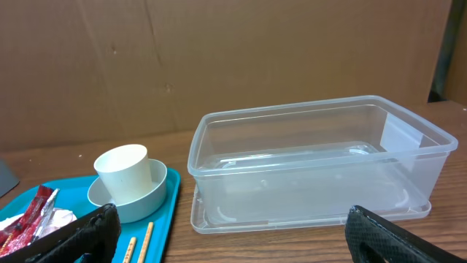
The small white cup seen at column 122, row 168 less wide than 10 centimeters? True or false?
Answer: true
